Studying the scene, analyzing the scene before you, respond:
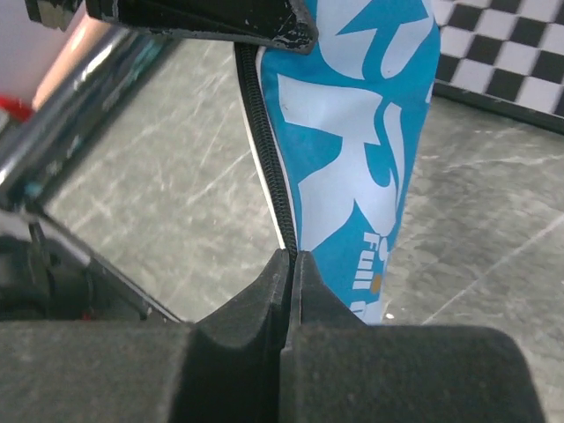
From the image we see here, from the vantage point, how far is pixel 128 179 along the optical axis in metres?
0.54

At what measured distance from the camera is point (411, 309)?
38.7cm

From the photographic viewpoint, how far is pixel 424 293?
0.39 meters

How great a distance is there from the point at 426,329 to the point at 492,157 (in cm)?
43.5

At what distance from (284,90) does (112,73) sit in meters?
0.45

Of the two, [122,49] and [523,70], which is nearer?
[523,70]

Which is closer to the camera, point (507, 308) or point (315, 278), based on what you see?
point (315, 278)

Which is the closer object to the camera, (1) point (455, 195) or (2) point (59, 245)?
(1) point (455, 195)

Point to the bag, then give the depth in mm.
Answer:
(352, 132), 190 mm

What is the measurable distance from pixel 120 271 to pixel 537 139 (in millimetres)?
519

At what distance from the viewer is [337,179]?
18.3 cm

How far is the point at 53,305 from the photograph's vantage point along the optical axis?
431 millimetres

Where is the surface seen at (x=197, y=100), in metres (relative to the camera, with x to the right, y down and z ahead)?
(-0.116, -0.153, 0.539)

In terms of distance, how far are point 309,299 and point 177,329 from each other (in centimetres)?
6.1

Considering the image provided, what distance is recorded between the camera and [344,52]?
0.18 metres

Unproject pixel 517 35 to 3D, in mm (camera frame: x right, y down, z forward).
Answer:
(265, -198, 408)

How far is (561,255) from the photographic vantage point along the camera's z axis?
1.177ft

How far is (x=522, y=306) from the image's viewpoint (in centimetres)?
35.8
